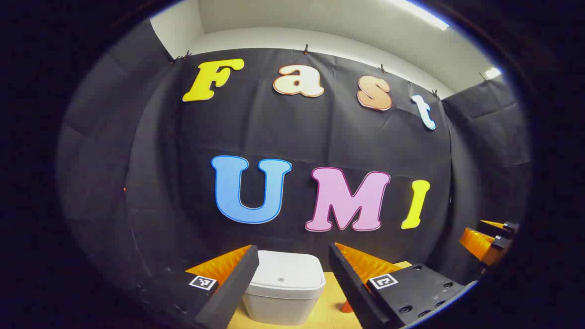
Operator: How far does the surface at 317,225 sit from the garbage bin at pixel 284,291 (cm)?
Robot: 39.0
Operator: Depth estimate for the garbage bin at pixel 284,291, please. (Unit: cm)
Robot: 24.7
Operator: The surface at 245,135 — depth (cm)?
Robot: 61.6
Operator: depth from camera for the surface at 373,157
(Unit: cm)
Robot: 63.1
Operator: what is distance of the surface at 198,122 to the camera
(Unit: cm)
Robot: 60.9
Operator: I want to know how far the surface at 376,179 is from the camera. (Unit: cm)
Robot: 62.0
